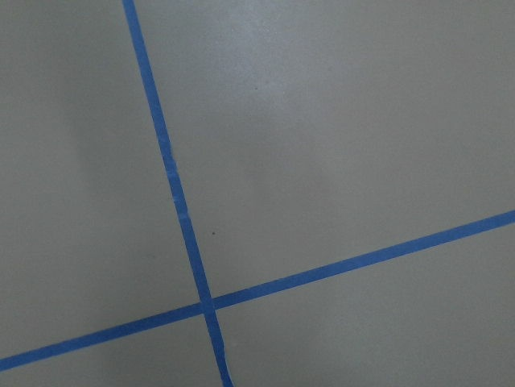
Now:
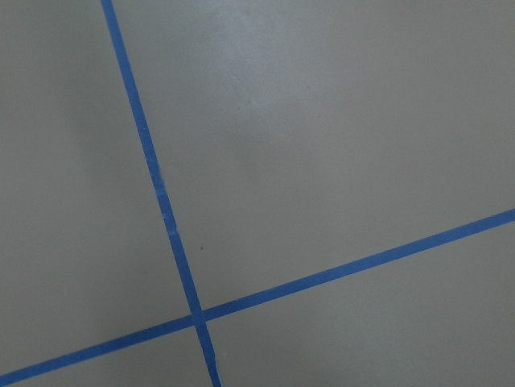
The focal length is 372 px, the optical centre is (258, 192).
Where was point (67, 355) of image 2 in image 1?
[68, 340]
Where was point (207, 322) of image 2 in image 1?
[216, 311]
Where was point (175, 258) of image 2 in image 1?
[185, 243]
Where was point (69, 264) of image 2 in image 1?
[73, 245]
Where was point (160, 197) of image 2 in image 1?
[171, 178]
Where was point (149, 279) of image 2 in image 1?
[157, 264]
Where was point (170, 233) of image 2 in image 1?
[180, 216]
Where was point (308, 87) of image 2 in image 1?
[330, 69]
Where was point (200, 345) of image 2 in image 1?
[209, 334]
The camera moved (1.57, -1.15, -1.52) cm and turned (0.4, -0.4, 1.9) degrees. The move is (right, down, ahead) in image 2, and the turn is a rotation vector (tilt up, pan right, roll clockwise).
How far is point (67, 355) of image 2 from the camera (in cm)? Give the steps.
Same point in image 1: (68, 340)
Lens distortion: small
Corrected for the turn = (68, 340) rotated by (-0.4, 0.4, -1.9) degrees = (76, 349)
Shift in x = 76 - 67 = 9 px, too small to triangulate
Depth ≈ 33.0 cm
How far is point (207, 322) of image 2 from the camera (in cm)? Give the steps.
Same point in image 1: (216, 311)
Lens distortion: small
Corrected for the turn = (216, 311) rotated by (-0.4, 0.4, -1.9) degrees = (223, 315)
Shift in x = 223 - 207 = 16 px
Pixels from centre = 223 - 258 = -35 px
Depth = (focal length × move right - pixels from centre × move ahead) / shift = (372 × 1.57 - (-35) × (-1.52)) / 16 = (584.04 - 53.2) / 16 = 530.84 / 16 = 33.2 cm
